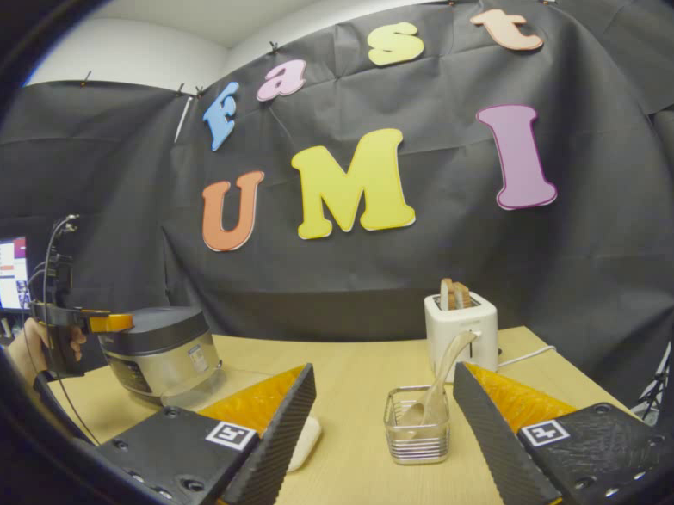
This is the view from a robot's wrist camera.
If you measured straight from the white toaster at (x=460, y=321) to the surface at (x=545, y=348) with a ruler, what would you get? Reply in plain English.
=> Measured in 3D, the distance from the white toaster at (x=460, y=321) to the surface at (x=545, y=348) is 253 millimeters.
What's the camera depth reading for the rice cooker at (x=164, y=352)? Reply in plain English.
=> By my estimate, the rice cooker at (x=164, y=352) is 401 millimeters from the camera.
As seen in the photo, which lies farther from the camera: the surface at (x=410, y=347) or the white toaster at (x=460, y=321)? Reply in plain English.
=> Ranking the surface at (x=410, y=347) and the white toaster at (x=460, y=321) by depth, the farther comes out as the surface at (x=410, y=347).
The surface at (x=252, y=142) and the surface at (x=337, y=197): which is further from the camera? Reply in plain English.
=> In terms of distance to the camera, between the surface at (x=252, y=142) and the surface at (x=337, y=197) the larger belongs to the surface at (x=252, y=142).
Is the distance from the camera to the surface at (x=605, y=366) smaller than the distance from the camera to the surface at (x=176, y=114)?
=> Yes
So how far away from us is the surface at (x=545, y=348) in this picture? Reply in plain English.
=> The range from the camera to the surface at (x=545, y=348) is 453 millimeters.
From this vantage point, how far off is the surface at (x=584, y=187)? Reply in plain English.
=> The surface at (x=584, y=187) is at a depth of 480 millimeters.
